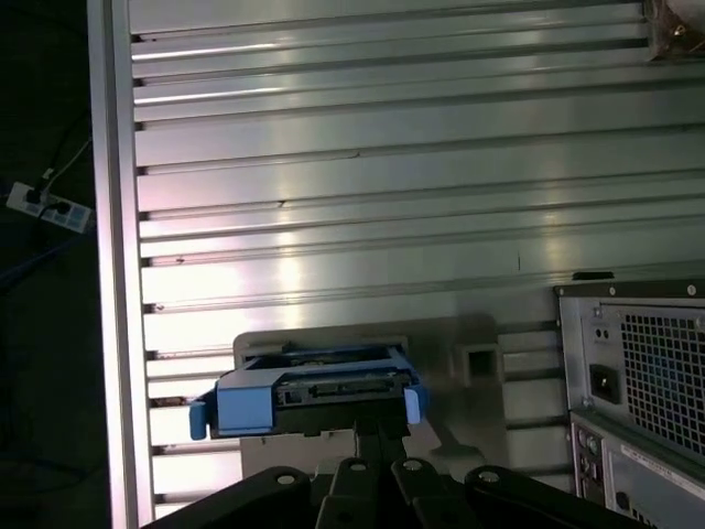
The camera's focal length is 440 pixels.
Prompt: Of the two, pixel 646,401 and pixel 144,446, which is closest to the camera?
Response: pixel 646,401

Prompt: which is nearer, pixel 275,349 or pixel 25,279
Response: pixel 275,349

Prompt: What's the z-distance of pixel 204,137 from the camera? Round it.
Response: 15 in

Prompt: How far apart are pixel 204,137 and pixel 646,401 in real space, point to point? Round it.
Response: 15 in

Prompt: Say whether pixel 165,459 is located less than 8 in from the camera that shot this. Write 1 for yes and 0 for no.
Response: 0

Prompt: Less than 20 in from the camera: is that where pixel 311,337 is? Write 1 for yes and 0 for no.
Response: 1

